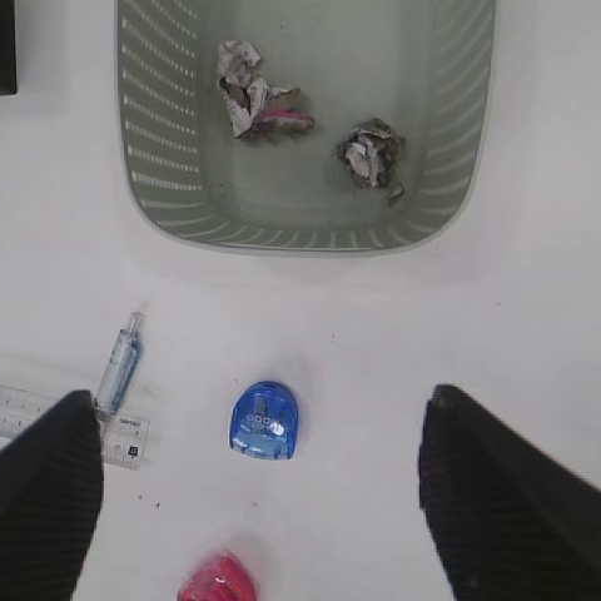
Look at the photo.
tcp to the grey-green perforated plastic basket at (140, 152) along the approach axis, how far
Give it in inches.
7.2
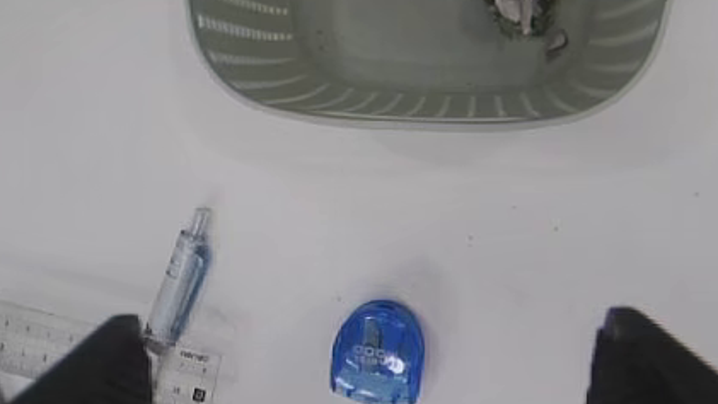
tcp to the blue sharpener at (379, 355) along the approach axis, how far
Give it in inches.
6.7
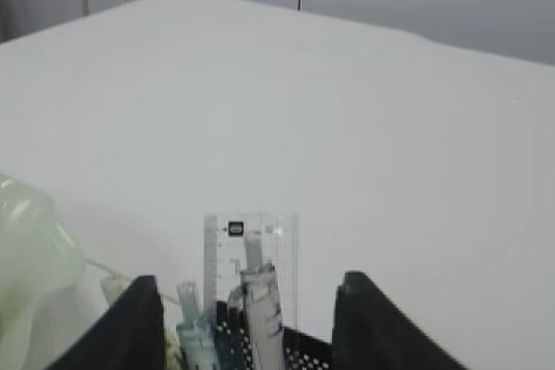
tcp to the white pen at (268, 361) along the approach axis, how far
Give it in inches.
1.0
